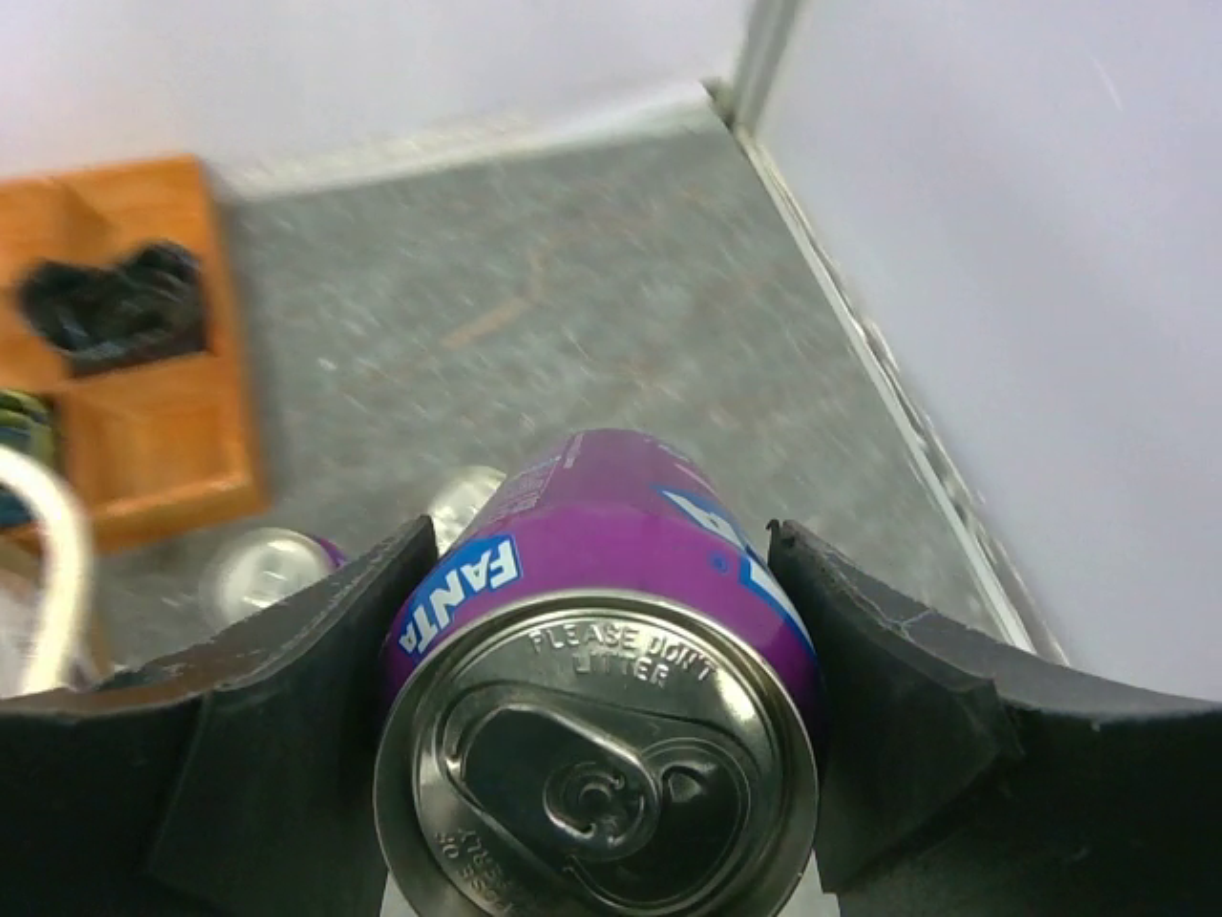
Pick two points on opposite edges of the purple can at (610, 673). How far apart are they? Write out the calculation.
Real size ≈ 5.7 cm
Opposite edges: (384, 673), (818, 673)
Apparent size = 818 − 384 = 434 px
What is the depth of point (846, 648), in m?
0.097
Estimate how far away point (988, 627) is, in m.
0.477
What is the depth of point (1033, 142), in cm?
42.2
